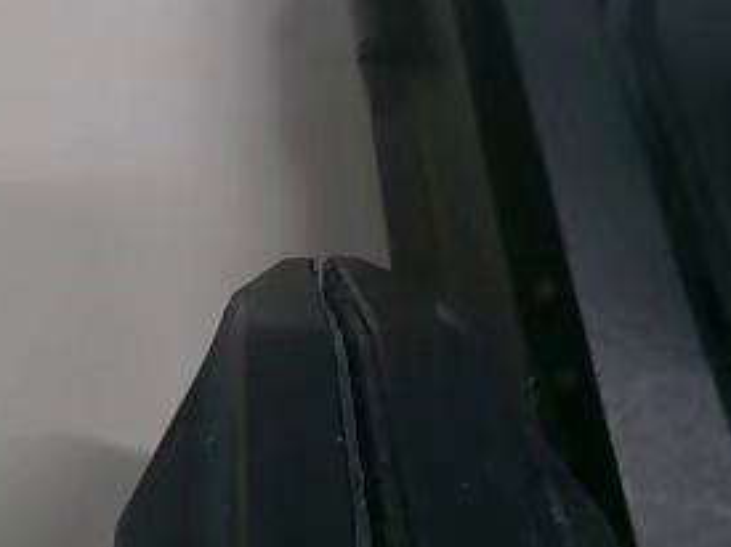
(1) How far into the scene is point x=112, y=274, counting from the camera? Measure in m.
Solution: From where the picture was taken, point x=112, y=274 is about 0.120 m away.
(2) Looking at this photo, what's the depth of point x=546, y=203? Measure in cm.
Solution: Seen from the camera, point x=546, y=203 lies at a depth of 11.5 cm.
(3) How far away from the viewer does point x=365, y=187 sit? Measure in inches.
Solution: Point x=365, y=187 is at a depth of 5.6 in.
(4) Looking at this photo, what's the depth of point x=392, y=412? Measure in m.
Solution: Measured from the camera, point x=392, y=412 is 0.068 m away.
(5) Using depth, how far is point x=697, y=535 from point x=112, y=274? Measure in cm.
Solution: From point x=697, y=535 to point x=112, y=274 it is 6.6 cm.
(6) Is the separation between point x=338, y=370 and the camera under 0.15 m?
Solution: Yes.
